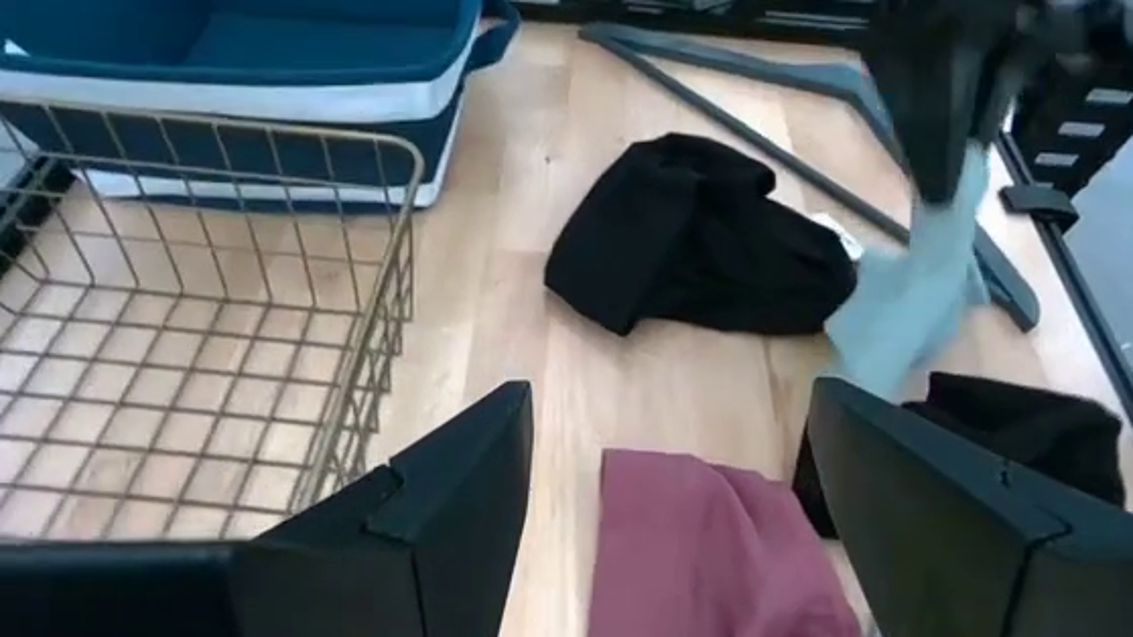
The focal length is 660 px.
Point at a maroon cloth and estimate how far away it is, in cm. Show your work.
Location: (715, 575)
Edge pixels: (597, 547), (821, 547)
Apparent size = 821 - 597 = 224 px
Actual size ≈ 11.0 cm
Depth = focal length · actual size / apparent size = 660 · 11.0 / 224 = 32.4 cm
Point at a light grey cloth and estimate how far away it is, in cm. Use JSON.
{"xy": [892, 327], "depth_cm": 34.8}
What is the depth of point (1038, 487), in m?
0.068
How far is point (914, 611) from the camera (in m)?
0.077
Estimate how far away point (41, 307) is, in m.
0.402
